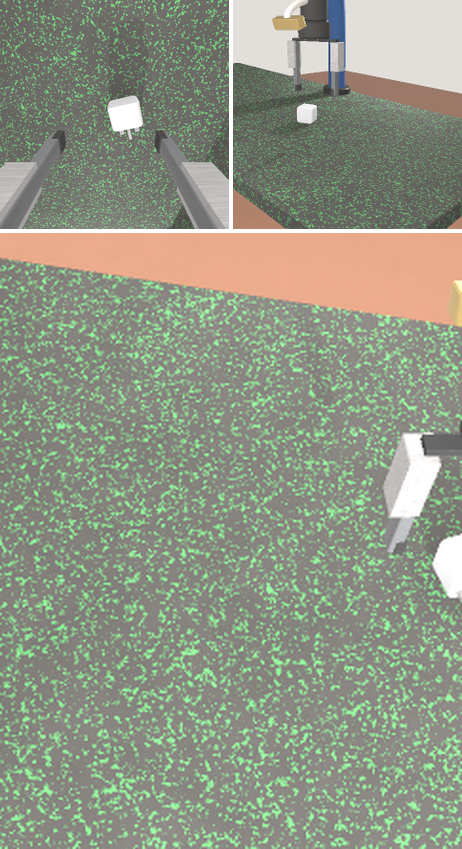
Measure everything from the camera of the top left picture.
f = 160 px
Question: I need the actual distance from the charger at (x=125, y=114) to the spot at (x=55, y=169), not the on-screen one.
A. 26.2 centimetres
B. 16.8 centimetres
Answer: B. 16.8 centimetres

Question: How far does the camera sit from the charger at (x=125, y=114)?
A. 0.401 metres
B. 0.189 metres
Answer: B. 0.189 metres

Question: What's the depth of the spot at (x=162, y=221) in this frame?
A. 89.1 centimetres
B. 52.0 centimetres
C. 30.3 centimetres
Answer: C. 30.3 centimetres

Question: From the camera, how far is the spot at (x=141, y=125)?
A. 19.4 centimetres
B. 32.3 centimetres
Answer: A. 19.4 centimetres

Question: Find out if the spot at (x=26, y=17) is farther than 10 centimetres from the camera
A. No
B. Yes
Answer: B. Yes

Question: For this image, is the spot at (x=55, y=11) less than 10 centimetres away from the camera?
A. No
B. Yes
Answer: A. No

